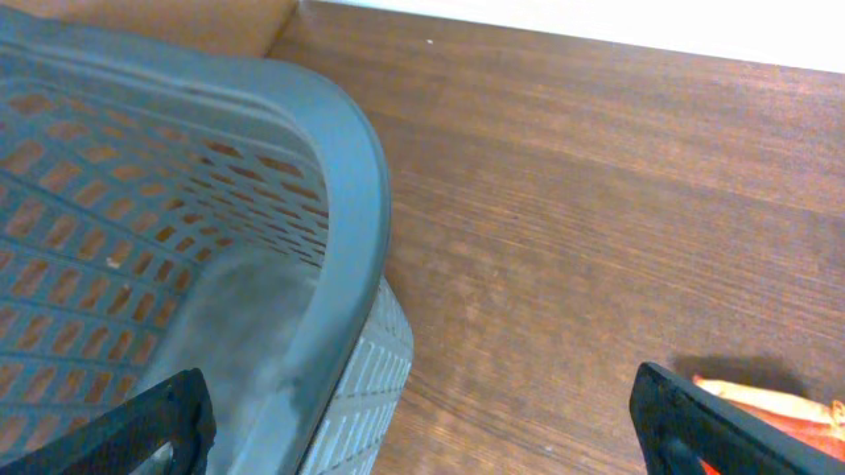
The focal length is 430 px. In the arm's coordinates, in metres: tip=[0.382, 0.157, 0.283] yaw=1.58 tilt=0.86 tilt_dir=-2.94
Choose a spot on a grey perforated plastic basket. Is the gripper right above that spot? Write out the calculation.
Grey perforated plastic basket: pixel (227, 276)
Spot straight below the gripper: (495, 407)
Error right in the image ≈ -0.259 m
Error up in the image ≈ 0.119 m
Image right, in the arm's axes = (cos(yaw), sin(yaw)) = (cos(1.58), sin(1.58)) = (-0.009, 1.000)
Image up, in the arm's axes = (-sin(yaw), cos(yaw)) = (-1.000, -0.009)
Move = error right · image right + error up · image up = -0.259 · (-0.009, 1.000) + 0.119 · (-1.000, -0.009) = (-0.117, -0.260) m
New position = tip + move = (0.382, 0.157) + (-0.117, -0.260) = (0.265, -0.103) m
Distance to move = √((-0.117)² + (-0.260)²) = 0.285 m
Lined up (within 0.02 m)? 0.285 ≥ 0.02, so no
